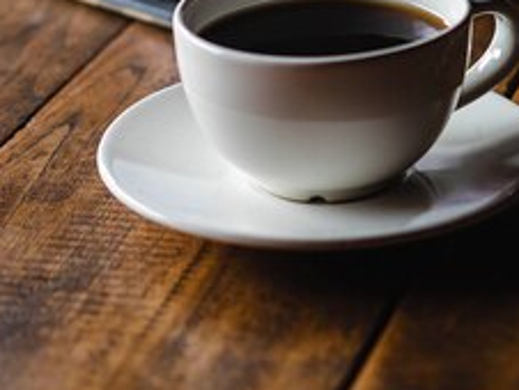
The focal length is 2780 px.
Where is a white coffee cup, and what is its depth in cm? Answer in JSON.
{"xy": [334, 92], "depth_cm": 89.8}
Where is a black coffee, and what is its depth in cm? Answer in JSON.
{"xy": [322, 26], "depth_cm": 96.3}
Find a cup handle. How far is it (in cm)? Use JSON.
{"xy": [497, 47], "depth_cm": 97.7}
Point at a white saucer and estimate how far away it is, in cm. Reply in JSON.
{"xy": [262, 219], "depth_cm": 90.9}
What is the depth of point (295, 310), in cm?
89.3
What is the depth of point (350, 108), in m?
0.902
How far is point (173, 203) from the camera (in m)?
0.920
